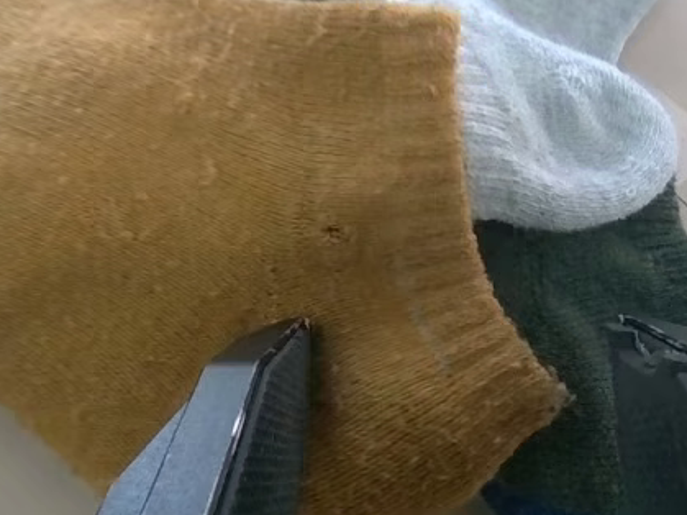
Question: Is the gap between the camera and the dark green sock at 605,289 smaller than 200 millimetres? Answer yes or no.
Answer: yes

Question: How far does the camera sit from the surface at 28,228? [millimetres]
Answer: approximately 101 millimetres

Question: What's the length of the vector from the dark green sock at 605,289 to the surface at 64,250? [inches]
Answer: approximately 3.5 inches

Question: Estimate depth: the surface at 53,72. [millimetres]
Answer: approximately 111 millimetres

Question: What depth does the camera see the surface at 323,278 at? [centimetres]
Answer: approximately 9.8 centimetres

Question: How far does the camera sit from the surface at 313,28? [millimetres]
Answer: approximately 109 millimetres

